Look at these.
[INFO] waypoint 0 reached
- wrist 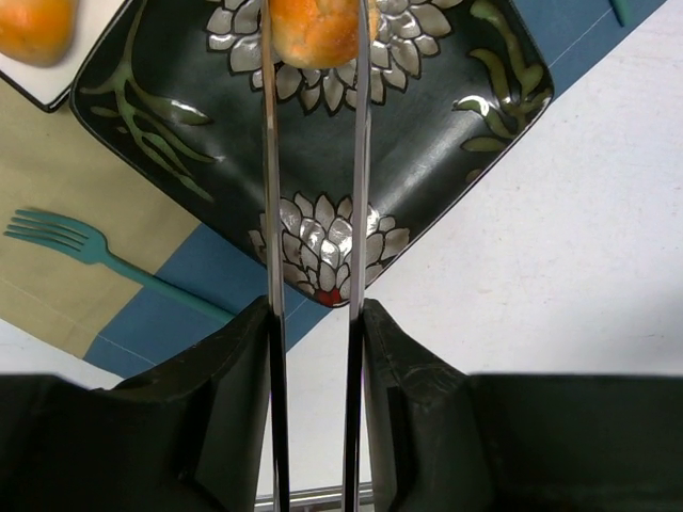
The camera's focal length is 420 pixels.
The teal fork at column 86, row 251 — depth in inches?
9.7 inches.
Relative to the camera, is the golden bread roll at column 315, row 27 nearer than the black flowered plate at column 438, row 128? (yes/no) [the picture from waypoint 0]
yes
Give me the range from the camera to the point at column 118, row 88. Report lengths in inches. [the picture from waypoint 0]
It's 7.7 inches away.
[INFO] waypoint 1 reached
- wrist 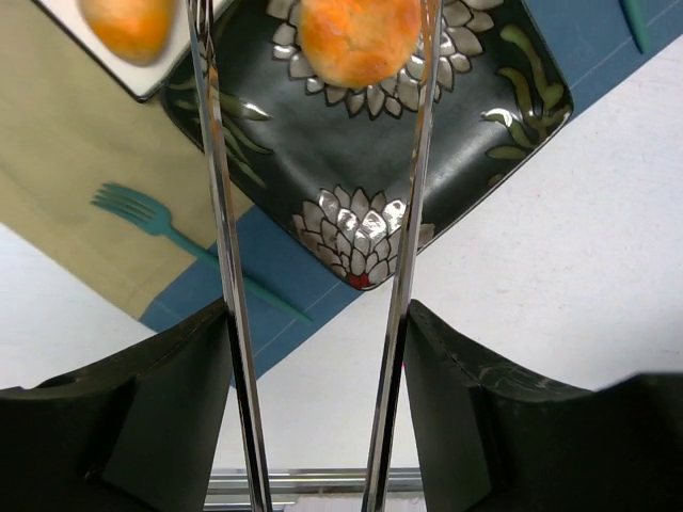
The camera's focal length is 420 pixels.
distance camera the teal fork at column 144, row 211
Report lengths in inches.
It's about 11.1 inches away.
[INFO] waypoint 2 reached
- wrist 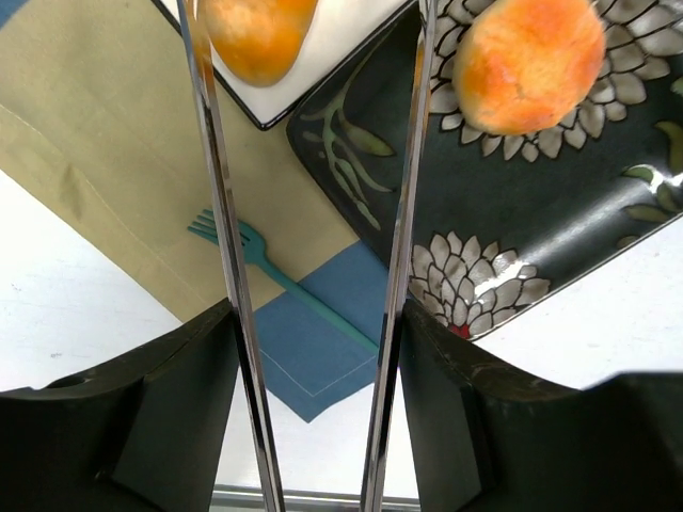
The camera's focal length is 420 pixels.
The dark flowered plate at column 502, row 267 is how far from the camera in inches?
I'd estimate 10.7 inches.
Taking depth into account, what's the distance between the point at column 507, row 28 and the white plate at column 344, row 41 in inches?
Roughly 2.8 inches in a straight line.
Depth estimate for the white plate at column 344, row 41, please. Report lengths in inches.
It's 7.7 inches away.
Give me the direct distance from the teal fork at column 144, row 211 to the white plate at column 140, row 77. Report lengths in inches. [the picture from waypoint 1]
Estimated: 3.5 inches.
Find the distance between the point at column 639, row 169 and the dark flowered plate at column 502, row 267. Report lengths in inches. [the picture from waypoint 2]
Around 3.8 inches.
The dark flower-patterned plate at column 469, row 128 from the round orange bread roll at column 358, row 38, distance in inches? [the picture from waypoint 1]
I'd say 4.0 inches.
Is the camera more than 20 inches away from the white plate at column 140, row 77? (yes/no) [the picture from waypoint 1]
no
